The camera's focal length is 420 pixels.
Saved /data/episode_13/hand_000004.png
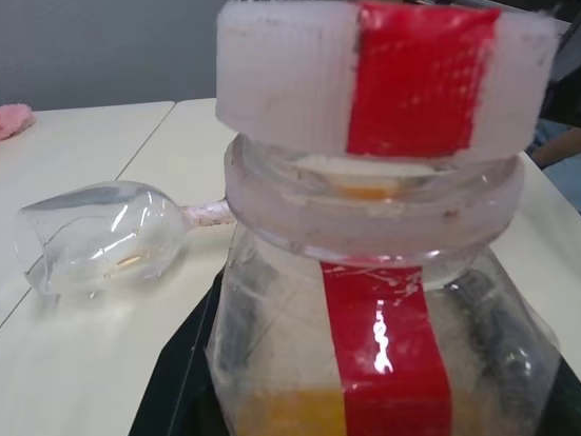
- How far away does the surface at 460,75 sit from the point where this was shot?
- 2.4 inches.
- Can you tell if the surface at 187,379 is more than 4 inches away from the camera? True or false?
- False.
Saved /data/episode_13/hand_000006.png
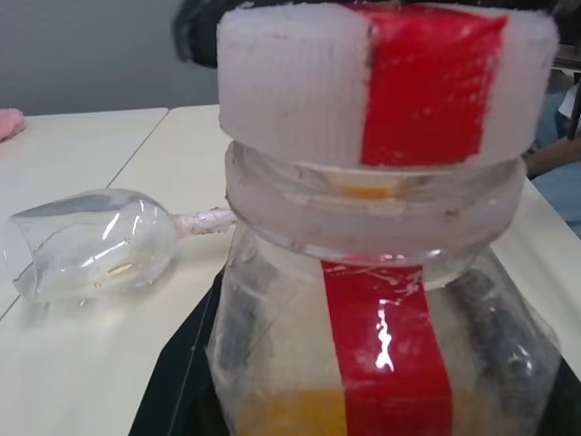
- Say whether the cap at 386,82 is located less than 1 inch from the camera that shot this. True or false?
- False.
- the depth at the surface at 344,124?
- 2.5 inches.
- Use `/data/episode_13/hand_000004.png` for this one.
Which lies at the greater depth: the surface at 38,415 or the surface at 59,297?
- The surface at 59,297.
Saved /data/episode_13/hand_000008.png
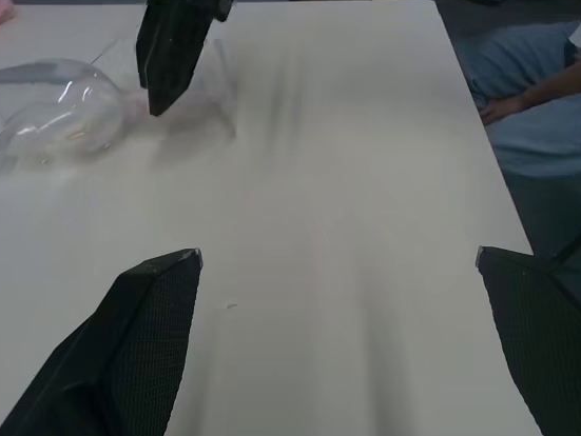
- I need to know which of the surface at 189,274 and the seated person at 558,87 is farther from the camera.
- The seated person at 558,87.
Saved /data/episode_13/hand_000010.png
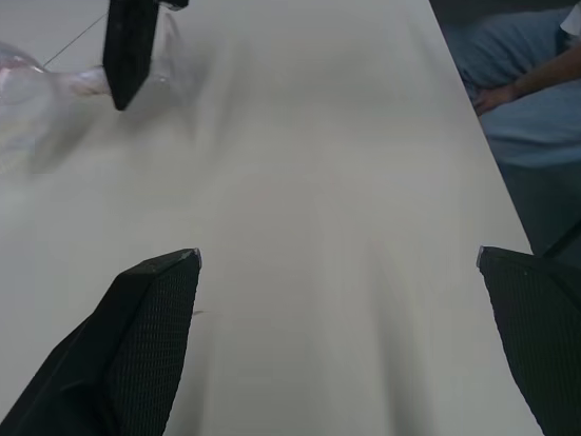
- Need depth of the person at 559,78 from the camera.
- 34.1 inches.
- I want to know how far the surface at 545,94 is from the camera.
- 33.8 inches.
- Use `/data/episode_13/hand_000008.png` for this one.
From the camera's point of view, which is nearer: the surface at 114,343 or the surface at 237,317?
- The surface at 114,343.
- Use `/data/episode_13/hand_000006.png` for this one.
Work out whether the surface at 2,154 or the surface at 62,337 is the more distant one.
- The surface at 2,154.
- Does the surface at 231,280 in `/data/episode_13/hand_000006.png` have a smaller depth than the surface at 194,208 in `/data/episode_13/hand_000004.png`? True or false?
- True.
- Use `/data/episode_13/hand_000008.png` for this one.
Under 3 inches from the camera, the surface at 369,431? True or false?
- False.
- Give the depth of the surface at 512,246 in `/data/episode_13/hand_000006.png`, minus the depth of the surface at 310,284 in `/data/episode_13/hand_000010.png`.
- 3.4 inches.
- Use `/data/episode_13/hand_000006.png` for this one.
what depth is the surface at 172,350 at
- 2.7 inches.
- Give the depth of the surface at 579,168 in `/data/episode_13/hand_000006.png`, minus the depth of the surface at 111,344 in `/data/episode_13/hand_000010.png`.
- 32.0 inches.
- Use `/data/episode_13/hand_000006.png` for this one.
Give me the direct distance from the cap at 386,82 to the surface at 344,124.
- 0.3 inches.
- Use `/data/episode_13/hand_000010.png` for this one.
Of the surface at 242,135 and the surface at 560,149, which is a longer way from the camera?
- The surface at 560,149.
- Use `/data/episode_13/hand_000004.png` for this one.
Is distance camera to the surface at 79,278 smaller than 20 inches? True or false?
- True.
